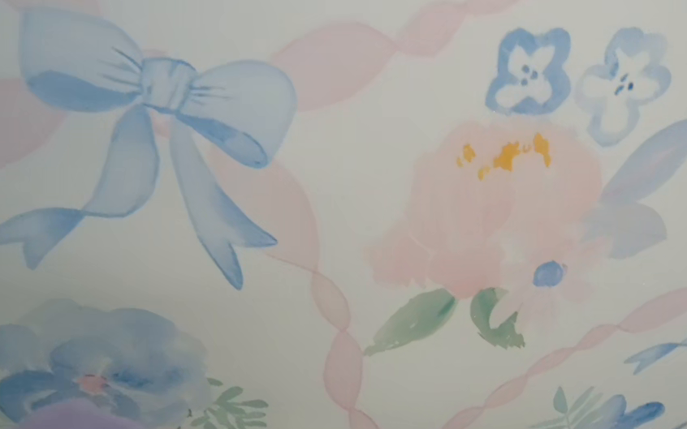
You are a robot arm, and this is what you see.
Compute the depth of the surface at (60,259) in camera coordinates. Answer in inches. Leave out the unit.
14.8

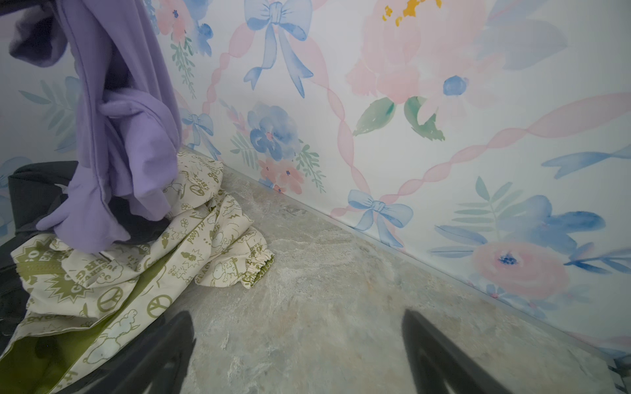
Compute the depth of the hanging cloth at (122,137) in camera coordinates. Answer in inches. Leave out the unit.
9.3

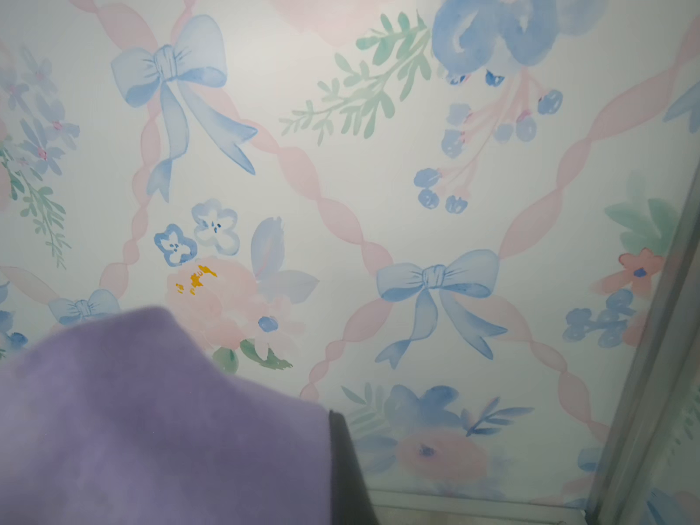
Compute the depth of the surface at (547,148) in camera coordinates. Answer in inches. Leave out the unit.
12.2

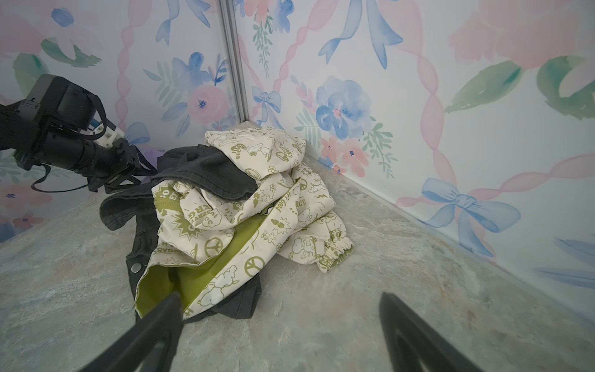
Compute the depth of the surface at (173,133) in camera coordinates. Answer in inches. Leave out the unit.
26.1

